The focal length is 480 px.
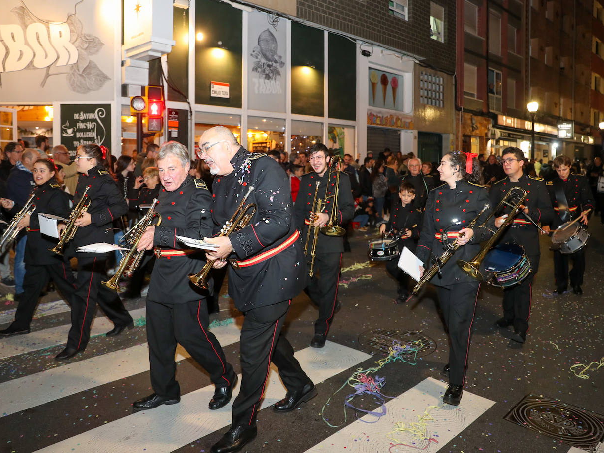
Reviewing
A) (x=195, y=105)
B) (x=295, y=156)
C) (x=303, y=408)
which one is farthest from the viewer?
(x=195, y=105)

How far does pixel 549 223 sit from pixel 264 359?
413cm

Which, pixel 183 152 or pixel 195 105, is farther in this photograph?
pixel 195 105

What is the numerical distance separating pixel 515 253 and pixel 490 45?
1114 inches

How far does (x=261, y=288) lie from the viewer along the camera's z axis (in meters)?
3.31

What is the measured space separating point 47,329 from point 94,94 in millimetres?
9593

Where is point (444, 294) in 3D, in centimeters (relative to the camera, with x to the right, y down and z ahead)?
(128, 60, 432)

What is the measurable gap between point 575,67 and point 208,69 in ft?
123

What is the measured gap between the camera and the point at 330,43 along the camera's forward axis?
19373mm

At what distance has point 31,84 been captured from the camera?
13.6 m

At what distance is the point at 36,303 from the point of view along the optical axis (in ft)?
19.7

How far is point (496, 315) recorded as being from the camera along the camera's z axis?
21.9 ft

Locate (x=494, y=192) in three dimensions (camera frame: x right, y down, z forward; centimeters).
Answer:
(236, -42, 593)

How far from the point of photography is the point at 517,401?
418 centimetres

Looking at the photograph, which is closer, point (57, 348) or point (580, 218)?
point (57, 348)

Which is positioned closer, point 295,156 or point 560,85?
point 295,156

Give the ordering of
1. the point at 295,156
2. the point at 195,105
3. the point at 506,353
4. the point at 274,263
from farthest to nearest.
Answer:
the point at 195,105
the point at 295,156
the point at 506,353
the point at 274,263

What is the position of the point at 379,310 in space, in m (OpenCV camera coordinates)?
(1.09, 1.18, 6.81)

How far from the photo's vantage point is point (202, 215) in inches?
148

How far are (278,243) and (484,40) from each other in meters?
29.1

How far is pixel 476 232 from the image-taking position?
413 cm

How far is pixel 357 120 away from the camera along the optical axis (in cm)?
2079

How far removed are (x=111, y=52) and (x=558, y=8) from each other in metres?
36.5
